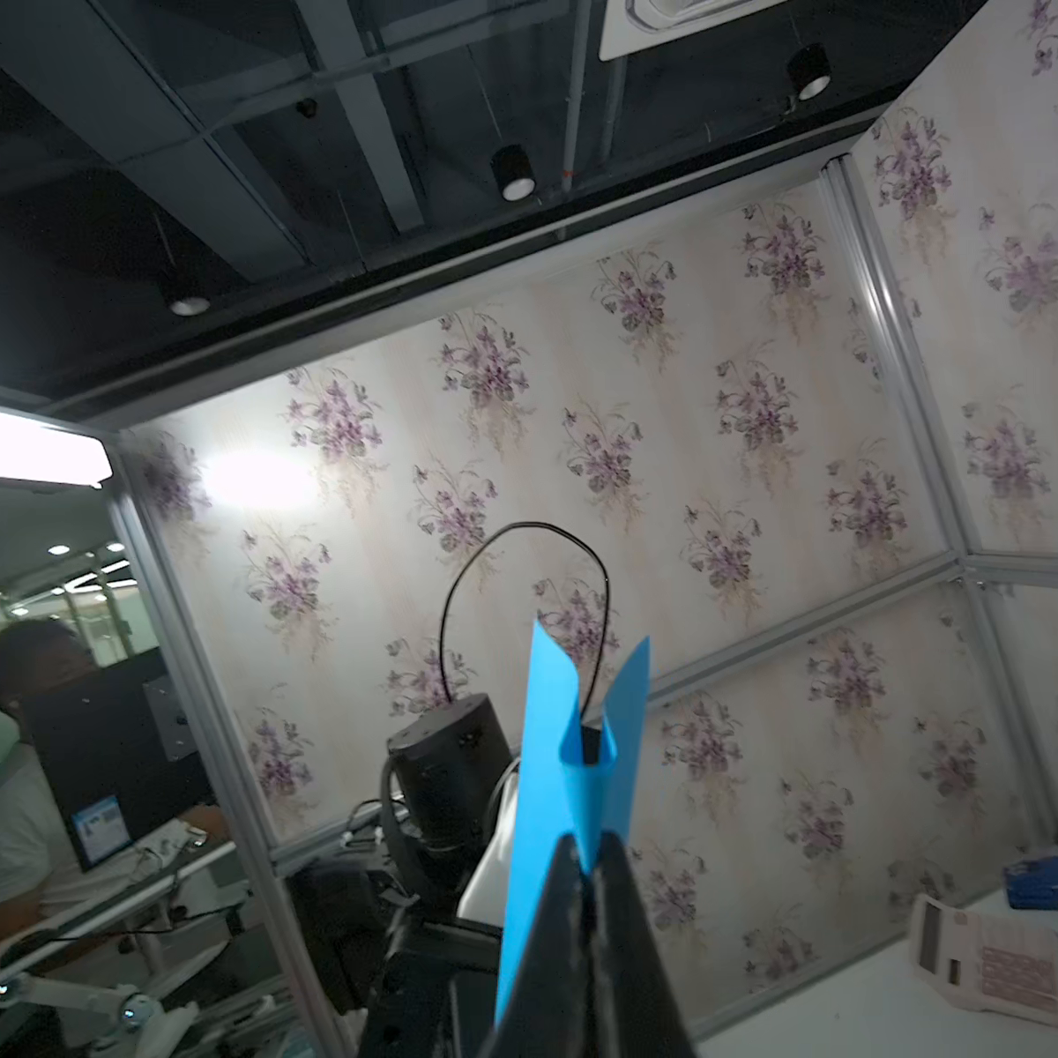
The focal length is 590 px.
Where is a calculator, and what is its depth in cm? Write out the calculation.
Pixel: (992, 960)
Edge pixels: (980, 1010), (1005, 917)
Size in the image = sqrt((1005 - 980)^2 + (1010 - 917)^2) = 96 px
Actual size: about 11.6 cm
Depth = focal length * actual size / size in the image = 590 * 11.6 / 96 = 71.3 cm
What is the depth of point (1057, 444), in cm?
68.2
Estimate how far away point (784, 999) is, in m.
0.791
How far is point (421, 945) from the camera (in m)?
0.217
